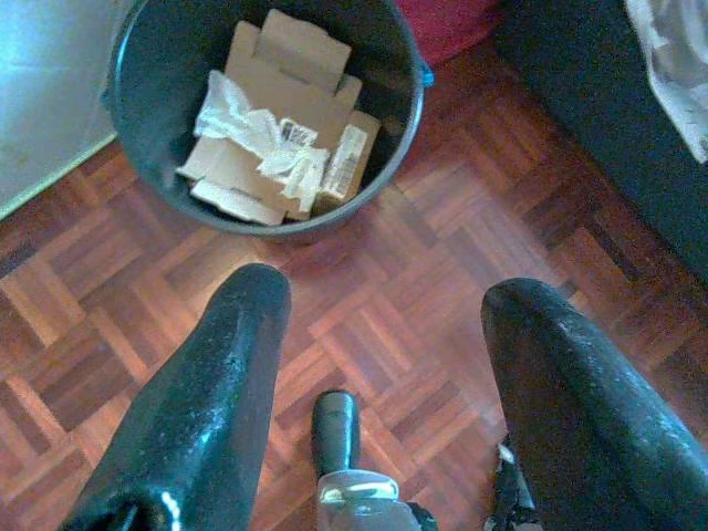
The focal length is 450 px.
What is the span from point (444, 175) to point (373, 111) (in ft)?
0.71

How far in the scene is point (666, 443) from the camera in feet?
0.18

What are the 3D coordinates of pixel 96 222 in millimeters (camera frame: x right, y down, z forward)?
(-392, -67, 680)

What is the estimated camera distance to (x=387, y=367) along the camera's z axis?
68.5cm

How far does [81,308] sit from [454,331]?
563 millimetres

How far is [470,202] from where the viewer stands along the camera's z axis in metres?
0.72

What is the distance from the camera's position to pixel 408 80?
1.478 ft

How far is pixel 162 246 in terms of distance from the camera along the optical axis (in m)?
0.68

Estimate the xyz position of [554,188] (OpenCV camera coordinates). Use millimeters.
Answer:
(323, -126, 722)

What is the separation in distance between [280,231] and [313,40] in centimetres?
25.7

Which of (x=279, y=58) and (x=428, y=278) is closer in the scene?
(x=279, y=58)

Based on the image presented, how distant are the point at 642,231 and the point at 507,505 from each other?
0.47 meters

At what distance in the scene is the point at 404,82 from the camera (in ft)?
1.52

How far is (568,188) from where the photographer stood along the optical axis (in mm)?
723

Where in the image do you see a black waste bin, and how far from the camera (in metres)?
[266, 121], 0.561 metres

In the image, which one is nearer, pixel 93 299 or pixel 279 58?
pixel 279 58

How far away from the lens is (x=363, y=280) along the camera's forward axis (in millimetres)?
700
